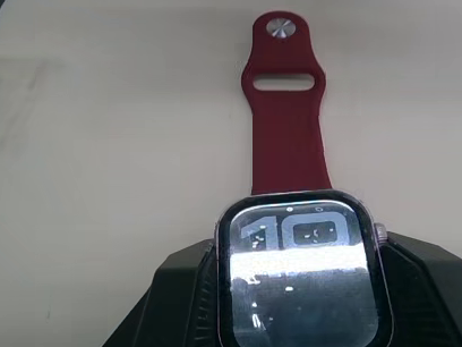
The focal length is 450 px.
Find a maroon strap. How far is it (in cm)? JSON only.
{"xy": [289, 160], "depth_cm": 12.5}
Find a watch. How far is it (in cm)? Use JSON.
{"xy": [304, 307], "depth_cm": 8.6}
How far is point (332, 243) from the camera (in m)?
0.09
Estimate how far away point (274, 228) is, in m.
0.10
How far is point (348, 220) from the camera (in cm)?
9.4
